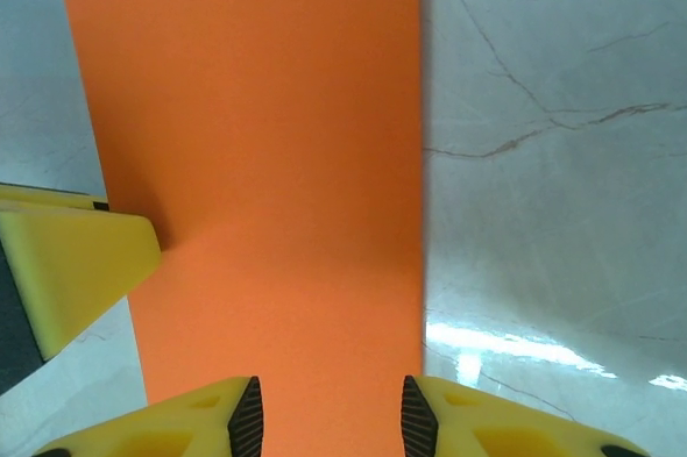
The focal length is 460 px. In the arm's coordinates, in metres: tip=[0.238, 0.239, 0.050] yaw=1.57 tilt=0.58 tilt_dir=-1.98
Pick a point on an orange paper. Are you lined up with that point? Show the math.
Orange paper: at (250, 73)
Going straight down, the gripper lands at: (406, 324)
Gap right in the picture ≈ -0.044 m
Gap up in the picture ≈ 0.068 m
Picture right, in the arm's axes = (cos(yaw), sin(yaw)) = (cos(1.57), sin(1.57)) = (0.001, 1.000)
Picture up, in the arm's axes = (-sin(yaw), cos(yaw)) = (-1.000, 0.001)
Move = gap right × picture right + gap up × picture up = -0.044 × (0.001, 1.000) + 0.068 × (-1.000, 0.001) = (-0.068, -0.044) m
Goal = tip + move = (0.238, 0.239) + (-0.068, -0.044) = (0.170, 0.195) m
Distance to move = √((-0.068)² + (-0.044)²) = 0.081 m
Lined up (within 0.02 m)? 0.081 ≥ 0.02, so no
